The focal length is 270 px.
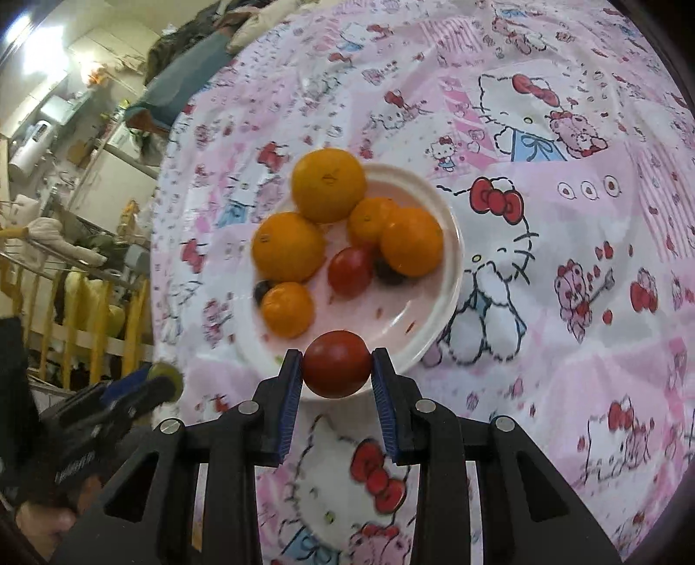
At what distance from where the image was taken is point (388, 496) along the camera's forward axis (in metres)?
0.139

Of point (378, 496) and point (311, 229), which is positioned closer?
point (378, 496)

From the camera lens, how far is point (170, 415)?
0.248 metres

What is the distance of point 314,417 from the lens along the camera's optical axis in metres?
0.189

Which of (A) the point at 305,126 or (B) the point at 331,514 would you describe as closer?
(B) the point at 331,514

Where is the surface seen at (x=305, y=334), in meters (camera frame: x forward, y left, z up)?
(0.214, 0.025, -0.037)

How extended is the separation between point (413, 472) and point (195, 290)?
0.284 m

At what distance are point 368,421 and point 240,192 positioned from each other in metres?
0.289

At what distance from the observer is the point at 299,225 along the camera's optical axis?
20.5cm

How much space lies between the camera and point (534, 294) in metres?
0.135

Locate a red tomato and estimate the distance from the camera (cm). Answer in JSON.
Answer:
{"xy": [336, 363], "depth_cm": 11.1}

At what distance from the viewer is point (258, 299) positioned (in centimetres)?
23.0

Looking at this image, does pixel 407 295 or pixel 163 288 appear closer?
pixel 407 295

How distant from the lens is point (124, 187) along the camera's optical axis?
1.761 metres

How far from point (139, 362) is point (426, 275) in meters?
1.567

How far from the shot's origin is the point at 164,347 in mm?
281

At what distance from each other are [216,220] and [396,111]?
249 mm

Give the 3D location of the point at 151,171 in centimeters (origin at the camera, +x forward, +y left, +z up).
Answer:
(198.3, 182.0, 115.9)
